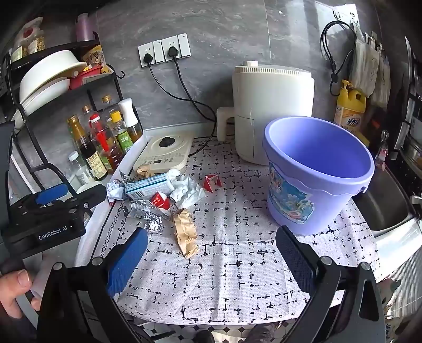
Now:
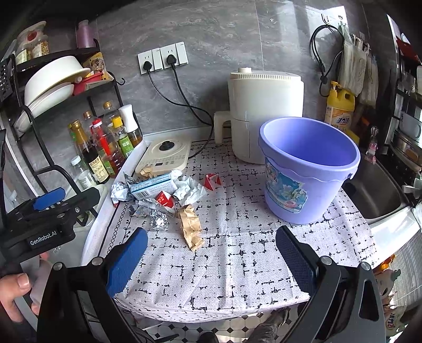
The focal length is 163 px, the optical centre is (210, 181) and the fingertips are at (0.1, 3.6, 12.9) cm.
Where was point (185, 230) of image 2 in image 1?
[179, 237]
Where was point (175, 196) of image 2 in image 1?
[171, 197]
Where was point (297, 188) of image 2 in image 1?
[303, 199]
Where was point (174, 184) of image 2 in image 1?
[170, 184]
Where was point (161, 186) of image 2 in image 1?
[157, 186]
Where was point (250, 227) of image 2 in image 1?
[249, 236]
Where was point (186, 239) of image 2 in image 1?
[180, 246]
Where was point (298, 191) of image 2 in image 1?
[304, 202]
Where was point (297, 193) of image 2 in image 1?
[303, 205]
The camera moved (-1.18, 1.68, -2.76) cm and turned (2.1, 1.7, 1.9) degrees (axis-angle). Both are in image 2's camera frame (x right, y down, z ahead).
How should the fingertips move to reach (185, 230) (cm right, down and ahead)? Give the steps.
Same point in image 1: (179, 237)
Lens distortion: small
Without the rotation = (179, 237) rotated by (-2.1, -1.7, -1.9) degrees = (176, 245)
Shift in y = 245 - 230 = 15 px
Pixels from centre = 245 - 181 = 64 px
Depth = (focal length * move down - pixels from centre * move ahead) / shift = (163 * 1.68 - 64 * (-2.76)) / 15 = (273.84 - (-176.64)) / 15 = 450.48 / 15 = 30.0 cm
Right of the camera ~ -4.8 cm
Down from the camera ~ 9.6 cm
From the fingertips = (right, down, depth) - fingertips = (-4.8, 9.6, 30.0) - (0.1, 3.6, 12.9) = (-4.9, 6.0, 17.1) cm
Is that point where the fingertips would close? no
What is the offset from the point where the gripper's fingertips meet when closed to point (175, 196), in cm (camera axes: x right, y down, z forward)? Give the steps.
Same point in image 1: (171, 197)
Lens distortion: small
Without the rotation = (171, 197) rotated by (-2.1, -1.7, -1.9) degrees = (166, 205)
Shift in x = 166 - 175 = -9 px, too small to triangulate
Estimated depth ~ 37.9 cm
Right of the camera ~ -8.4 cm
Down from the camera ~ 3.6 cm
From the fingertips = (right, down, depth) - fingertips = (-8.4, 3.6, 37.9) - (0.1, 3.6, 12.9) = (-8.5, 0.0, 25.0) cm
Is that point where the fingertips would close? no
